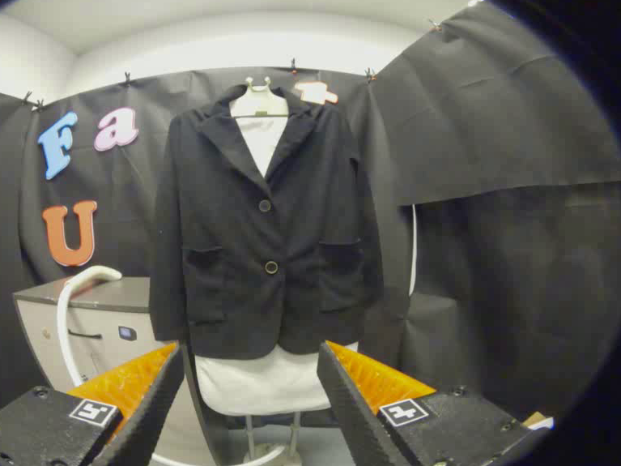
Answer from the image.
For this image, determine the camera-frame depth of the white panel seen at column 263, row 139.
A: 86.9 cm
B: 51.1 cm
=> B
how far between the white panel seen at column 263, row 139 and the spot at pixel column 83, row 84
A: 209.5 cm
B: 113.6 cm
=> B
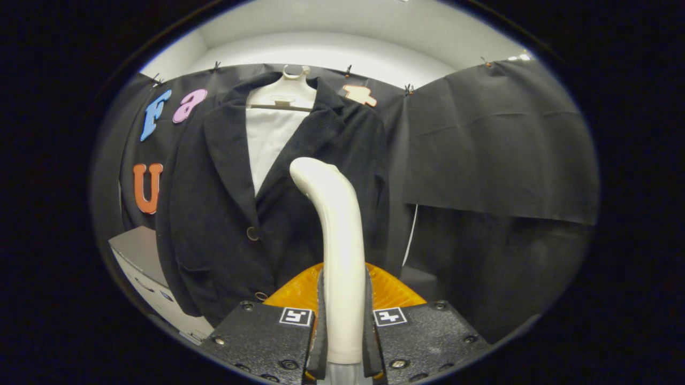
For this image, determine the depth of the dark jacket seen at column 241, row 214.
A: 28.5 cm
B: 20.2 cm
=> B
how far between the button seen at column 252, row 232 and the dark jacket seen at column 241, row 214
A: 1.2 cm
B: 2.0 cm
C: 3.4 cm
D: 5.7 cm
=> C
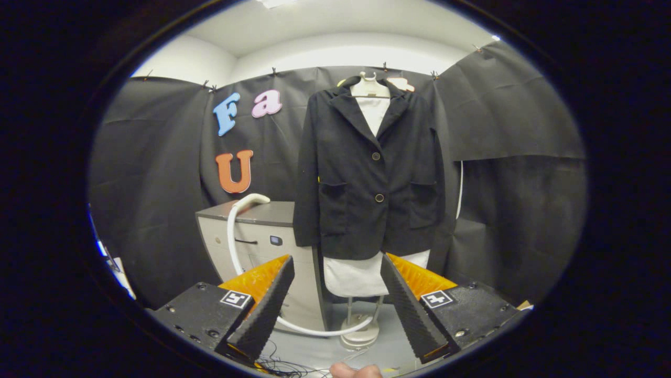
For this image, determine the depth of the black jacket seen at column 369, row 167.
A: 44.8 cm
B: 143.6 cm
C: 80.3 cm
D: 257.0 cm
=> A
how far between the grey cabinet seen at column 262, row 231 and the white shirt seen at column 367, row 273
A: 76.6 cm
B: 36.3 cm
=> B
